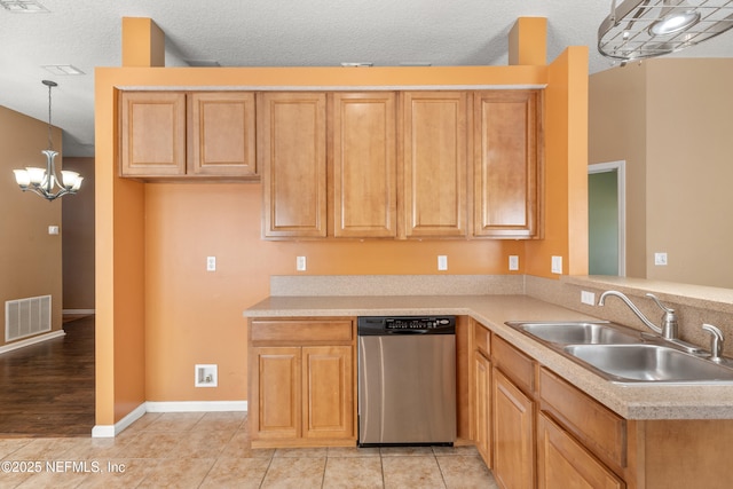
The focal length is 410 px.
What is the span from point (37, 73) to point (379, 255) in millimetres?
3714

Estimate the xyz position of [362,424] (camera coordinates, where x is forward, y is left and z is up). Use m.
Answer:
(2.62, 0.03, -1.15)

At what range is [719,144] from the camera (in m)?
3.76

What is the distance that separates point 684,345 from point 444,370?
129 cm

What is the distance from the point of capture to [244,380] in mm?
3389

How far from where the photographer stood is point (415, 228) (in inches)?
116

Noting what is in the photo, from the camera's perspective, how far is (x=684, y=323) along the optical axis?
1.70 meters

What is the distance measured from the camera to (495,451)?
221cm

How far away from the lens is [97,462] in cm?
257

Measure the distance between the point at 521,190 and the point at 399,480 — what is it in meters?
2.04

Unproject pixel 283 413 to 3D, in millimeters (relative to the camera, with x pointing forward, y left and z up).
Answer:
(2615, 529, -1080)

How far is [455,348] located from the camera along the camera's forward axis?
2607mm

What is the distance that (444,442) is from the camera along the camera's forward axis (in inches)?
104

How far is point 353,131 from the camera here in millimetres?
2936

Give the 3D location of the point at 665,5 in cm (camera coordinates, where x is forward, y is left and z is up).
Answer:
(135, -98, 79)

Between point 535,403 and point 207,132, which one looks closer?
point 535,403

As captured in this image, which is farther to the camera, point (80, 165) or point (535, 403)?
point (80, 165)

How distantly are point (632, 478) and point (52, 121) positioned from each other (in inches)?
279

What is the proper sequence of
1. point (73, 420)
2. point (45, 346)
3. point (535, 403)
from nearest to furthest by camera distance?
point (535, 403)
point (73, 420)
point (45, 346)

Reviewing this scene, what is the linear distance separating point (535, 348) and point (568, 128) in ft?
5.25

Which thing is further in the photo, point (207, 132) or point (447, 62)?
point (447, 62)

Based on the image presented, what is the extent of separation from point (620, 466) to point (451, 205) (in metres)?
1.99

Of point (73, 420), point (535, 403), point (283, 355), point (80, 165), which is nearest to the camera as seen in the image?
point (535, 403)
